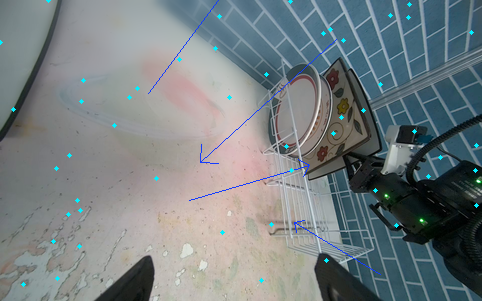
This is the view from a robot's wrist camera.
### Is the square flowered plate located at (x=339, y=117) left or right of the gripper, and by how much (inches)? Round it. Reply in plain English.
I'd say 9 inches to the right.

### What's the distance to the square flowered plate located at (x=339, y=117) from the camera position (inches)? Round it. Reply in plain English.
15 inches.

